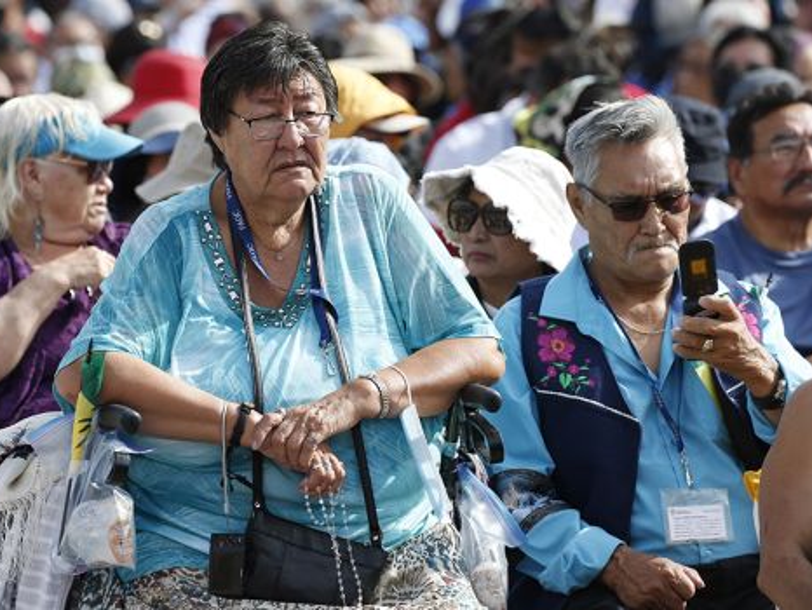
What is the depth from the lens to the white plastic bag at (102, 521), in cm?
840.6
